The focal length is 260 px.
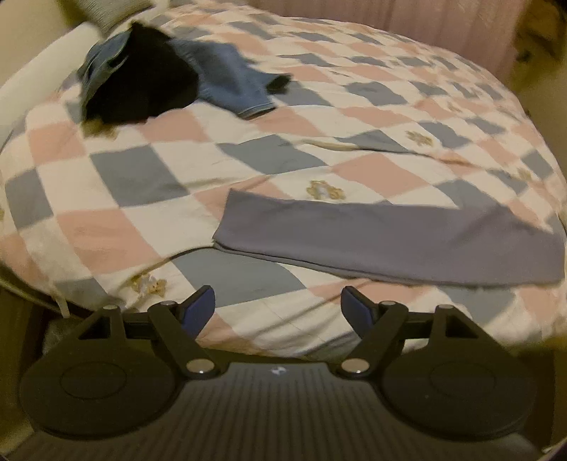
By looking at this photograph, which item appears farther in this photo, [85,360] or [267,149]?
[267,149]

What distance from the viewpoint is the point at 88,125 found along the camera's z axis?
46.1 cm

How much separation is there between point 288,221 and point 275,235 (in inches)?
1.36

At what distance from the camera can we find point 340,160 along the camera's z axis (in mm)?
552

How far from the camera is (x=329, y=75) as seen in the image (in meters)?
0.750

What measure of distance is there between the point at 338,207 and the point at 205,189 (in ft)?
0.813

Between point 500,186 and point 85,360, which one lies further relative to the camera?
point 500,186

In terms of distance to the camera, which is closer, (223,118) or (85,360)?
(85,360)

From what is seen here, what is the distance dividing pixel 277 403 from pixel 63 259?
512 mm

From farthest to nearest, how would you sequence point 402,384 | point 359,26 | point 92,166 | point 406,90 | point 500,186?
point 359,26
point 406,90
point 500,186
point 92,166
point 402,384

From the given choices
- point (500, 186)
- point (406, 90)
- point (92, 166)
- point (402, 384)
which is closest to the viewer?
point (402, 384)

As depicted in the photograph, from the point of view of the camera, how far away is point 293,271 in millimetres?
404

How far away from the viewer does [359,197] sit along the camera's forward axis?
497 mm

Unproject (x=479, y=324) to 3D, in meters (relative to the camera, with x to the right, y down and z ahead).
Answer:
(0.371, 0.182, 0.356)

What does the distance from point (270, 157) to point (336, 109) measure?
0.931 ft

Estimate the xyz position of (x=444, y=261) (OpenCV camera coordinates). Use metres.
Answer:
(0.308, 0.066, 0.416)

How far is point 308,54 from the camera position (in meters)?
0.818

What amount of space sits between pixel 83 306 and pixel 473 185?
952 mm

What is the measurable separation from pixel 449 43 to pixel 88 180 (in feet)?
7.788

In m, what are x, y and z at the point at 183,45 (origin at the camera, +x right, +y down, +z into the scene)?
(-0.222, -0.420, 0.481)

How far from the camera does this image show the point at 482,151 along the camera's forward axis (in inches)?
24.93

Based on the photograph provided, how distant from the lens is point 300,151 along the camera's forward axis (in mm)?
551

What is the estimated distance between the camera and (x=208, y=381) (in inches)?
2.15
